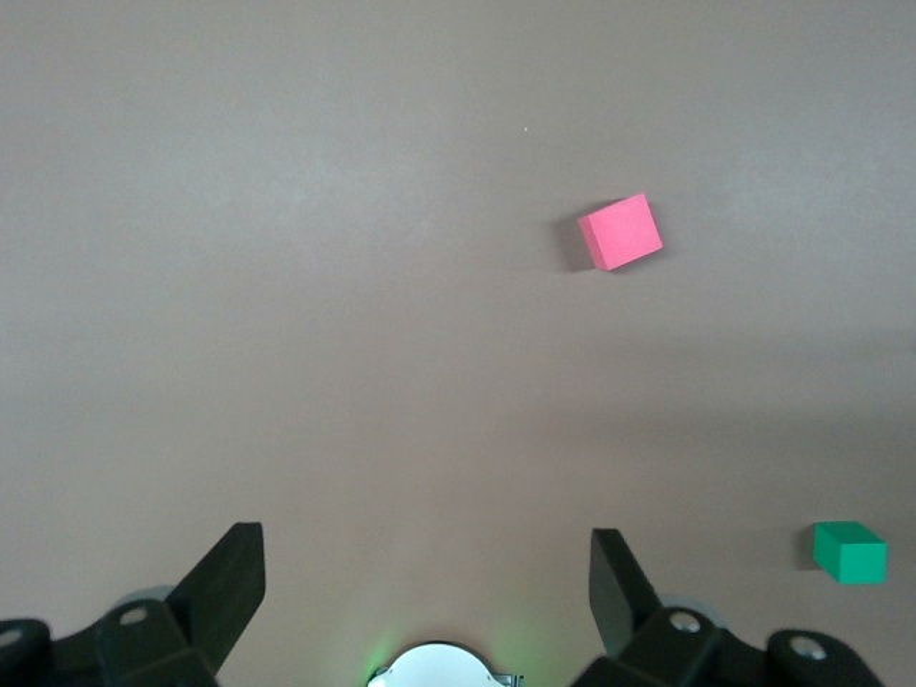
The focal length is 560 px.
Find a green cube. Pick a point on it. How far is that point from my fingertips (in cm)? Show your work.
Where the fingertips would meet: at (427, 559), depth ~ 16.4 cm
Green cube: at (850, 551), depth ~ 61.5 cm
Forward = object depth - fingertip depth = 61.5 - 16.4 = 45.1 cm
Right of the fingertips ~ 44.5 cm
Down from the fingertips ~ 16.4 cm
Straight-line distance = sqrt(forward**2 + right**2 + down**2) = sqrt(45.1**2 + 44.5**2 + 16.4**2) = 65.4 cm
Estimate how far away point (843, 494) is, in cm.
65.3
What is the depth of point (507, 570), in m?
0.69
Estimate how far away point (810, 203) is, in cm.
59.8
